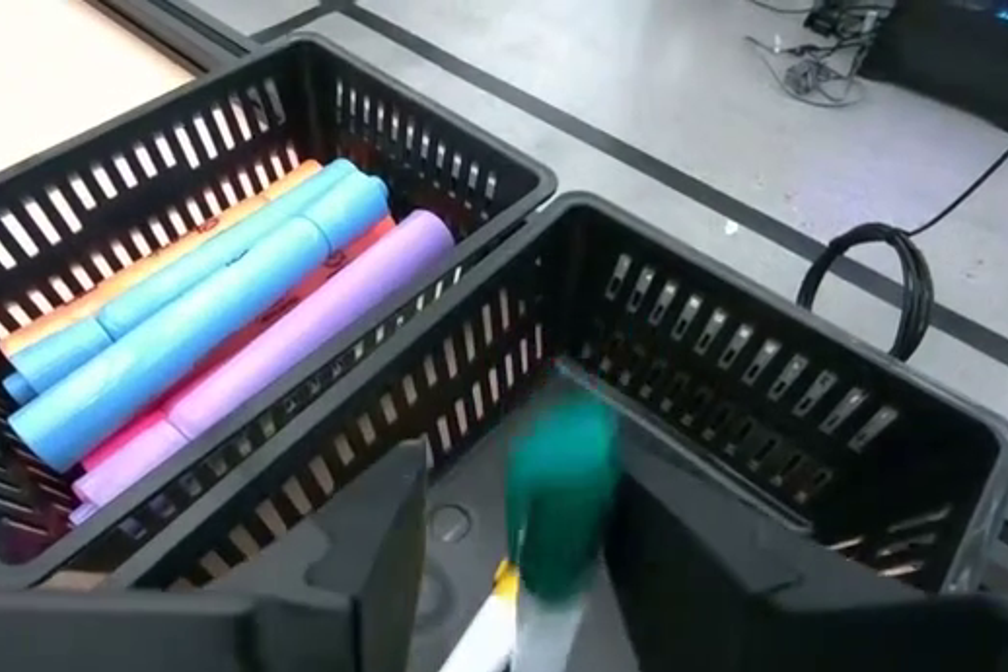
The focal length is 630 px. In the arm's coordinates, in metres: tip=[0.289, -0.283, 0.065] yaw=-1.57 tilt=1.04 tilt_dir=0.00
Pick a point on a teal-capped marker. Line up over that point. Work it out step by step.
Teal-capped marker: at (555, 511)
Spot straight below the gripper: (489, 579)
Offset right in the image ≈ 0.005 m
Offset up in the image ≈ -0.014 m (measured parallel to the ground, though from here the point appears above the landing spot)
Image right, in the arm's axes = (cos(yaw), sin(yaw)) = (cos(-1.57), sin(-1.57)) = (0.001, -1.000)
Image up, in the arm's axes = (-sin(yaw), cos(yaw)) = (1.000, 0.001)
Move = offset right * image right + offset up * image up = 0.005 * (0.001, -1.000) + (-0.014) * (1.000, 0.001) = (-0.014, -0.005) m
Target = tip + move = (0.289, -0.283) + (-0.014, -0.005) = (0.275, -0.288) m
Length of the move = sqrt((-0.014)^2 + (-0.005)^2) = 0.015 m
Already lined up (within 0.02 m)? 0.015 < 0.02, so yes
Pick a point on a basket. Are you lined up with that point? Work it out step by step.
Basket: at (831, 421)
Spot straight below the gripper: (489, 579)
Offset right in the image ≈ 0.079 m
Offset up in the image ≈ 0.025 m
Image right, in the arm's axes = (cos(yaw), sin(yaw)) = (cos(-1.57), sin(-1.57)) = (0.001, -1.000)
Image up, in the arm's axes = (-sin(yaw), cos(yaw)) = (1.000, 0.001)
Move = offset right * image right + offset up * image up = 0.079 * (0.001, -1.000) + 0.025 * (1.000, 0.001) = (0.025, -0.079) m
Target = tip + move = (0.289, -0.283) + (0.025, -0.079) = (0.314, -0.362) m
Length of the move = sqrt(0.025^2 + (-0.079)^2) = 0.083 m
Lined up (within 0.02 m)? 0.083 >= 0.02, so no
